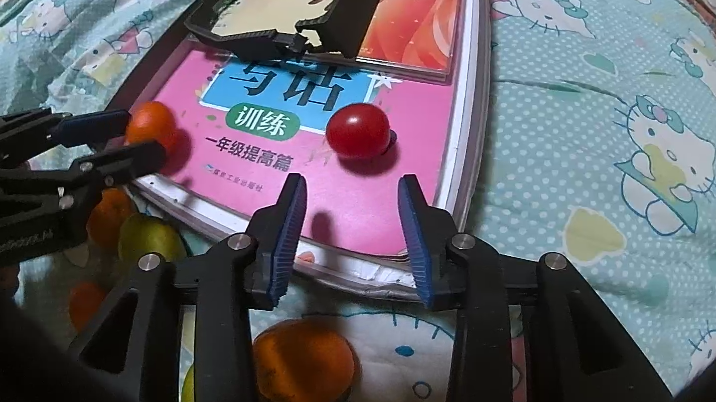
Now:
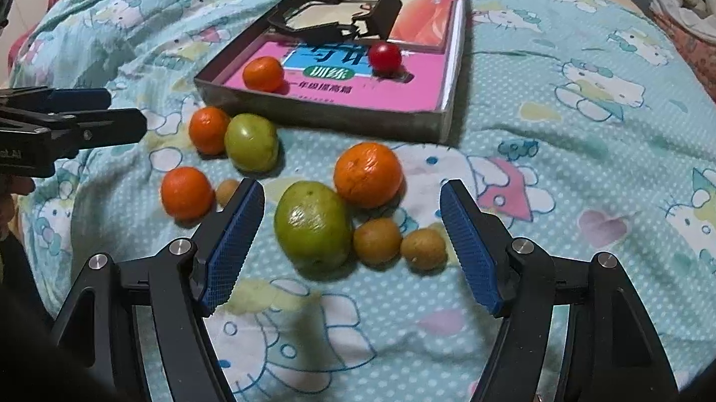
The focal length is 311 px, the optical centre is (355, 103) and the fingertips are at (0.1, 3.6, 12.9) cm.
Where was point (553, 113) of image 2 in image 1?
[613, 231]
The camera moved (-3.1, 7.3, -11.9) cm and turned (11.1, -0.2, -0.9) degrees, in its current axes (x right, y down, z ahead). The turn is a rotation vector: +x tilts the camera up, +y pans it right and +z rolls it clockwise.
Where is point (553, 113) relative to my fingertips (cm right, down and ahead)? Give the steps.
Same point in image 1: (613, 231)
Lens distortion: too large to triangulate
Depth: about 20.2 cm
Right of the camera: about 15.1 cm
Down from the camera: about 0.7 cm
Offset = (right, down, depth) - fingertips = (15.1, 0.7, 20.2) - (0.1, 3.6, 12.9) = (15.0, -2.9, 7.3) cm
If I closed now, would that point be between the fingertips? no
